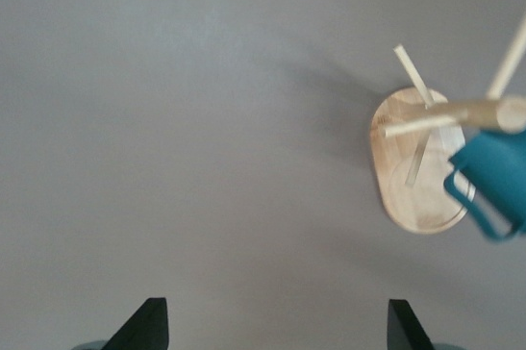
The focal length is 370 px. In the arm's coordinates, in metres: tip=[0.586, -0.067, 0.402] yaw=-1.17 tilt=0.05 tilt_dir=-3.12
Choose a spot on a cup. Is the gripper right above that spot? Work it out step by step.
Cup: pixel (525, 175)
Spot straight below the gripper: (299, 184)
Offset right in the picture: about 0.192 m
Offset up in the picture: about 0.043 m
Picture right, in the arm's axes = (cos(yaw), sin(yaw)) = (cos(-1.17), sin(-1.17)) = (0.390, -0.921)
Picture up, in the arm's axes = (-sin(yaw), cos(yaw)) = (0.921, 0.390)
Move = offset right * picture right + offset up * picture up = 0.192 * (0.390, -0.921) + 0.043 * (0.921, 0.390) = (0.114, -0.160) m
Target = tip + move = (0.586, -0.067) + (0.114, -0.160) = (0.700, -0.227) m
Length of the move = sqrt(0.114^2 + (-0.160)^2) = 0.196 m
Lined up (within 0.02 m)? 0.196 >= 0.02, so no
